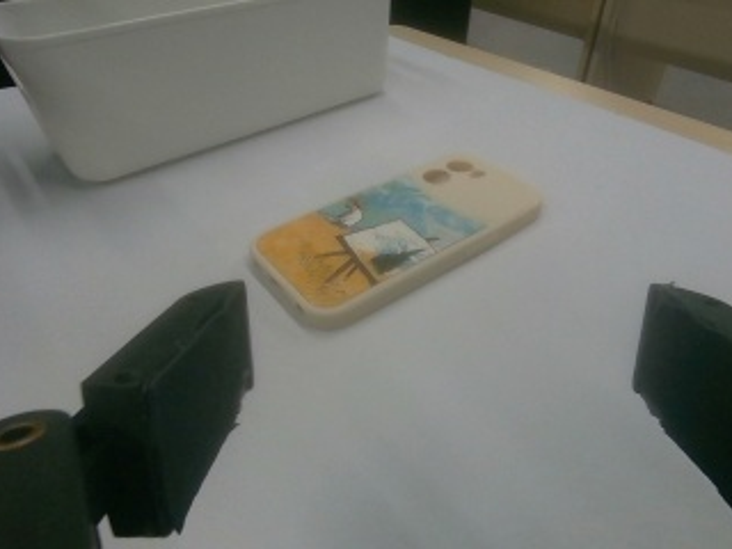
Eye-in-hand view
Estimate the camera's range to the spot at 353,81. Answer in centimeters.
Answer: 41.5
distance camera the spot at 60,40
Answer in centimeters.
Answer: 28.1
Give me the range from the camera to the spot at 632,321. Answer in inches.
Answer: 9.2
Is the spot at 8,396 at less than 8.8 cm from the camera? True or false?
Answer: false
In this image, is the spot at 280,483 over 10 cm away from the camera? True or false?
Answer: true
